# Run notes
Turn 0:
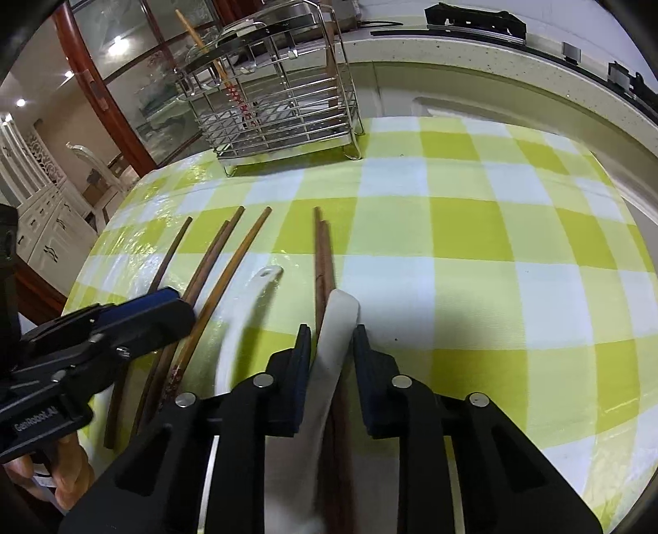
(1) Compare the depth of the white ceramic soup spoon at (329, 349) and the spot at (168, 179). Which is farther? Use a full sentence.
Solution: Of the white ceramic soup spoon at (329, 349) and the spot at (168, 179), the one with the larger depth is the spot at (168, 179).
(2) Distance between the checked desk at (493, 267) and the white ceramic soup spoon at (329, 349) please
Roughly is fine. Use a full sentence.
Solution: Between the checked desk at (493, 267) and the white ceramic soup spoon at (329, 349), the distance is 11 centimetres.
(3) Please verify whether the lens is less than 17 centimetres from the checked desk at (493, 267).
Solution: Yes.
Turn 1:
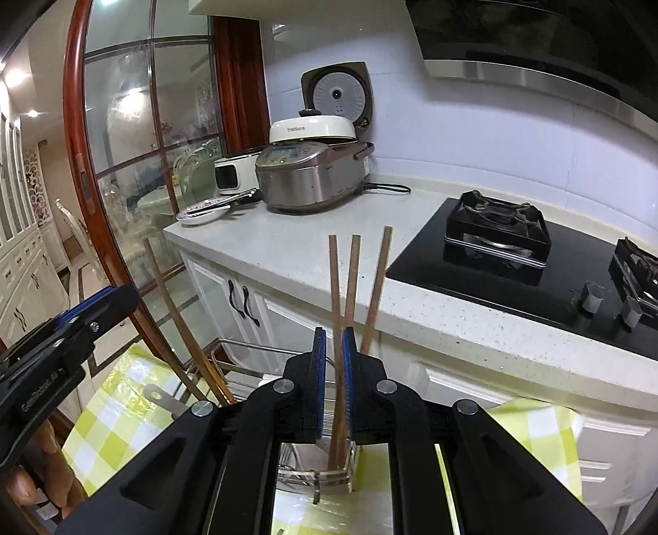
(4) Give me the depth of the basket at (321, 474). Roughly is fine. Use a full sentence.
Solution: The basket at (321, 474) appears at a camera distance of 13 centimetres.
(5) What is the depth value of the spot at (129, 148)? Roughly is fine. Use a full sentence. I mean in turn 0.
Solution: The camera sees the spot at (129, 148) at a depth of 66 centimetres.
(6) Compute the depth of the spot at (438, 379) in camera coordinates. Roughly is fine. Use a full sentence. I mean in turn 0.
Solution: Judging by eye, the spot at (438, 379) is 11 centimetres from the camera.
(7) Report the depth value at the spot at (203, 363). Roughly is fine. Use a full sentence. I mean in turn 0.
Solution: The z-distance from the camera to the spot at (203, 363) is 14 centimetres.
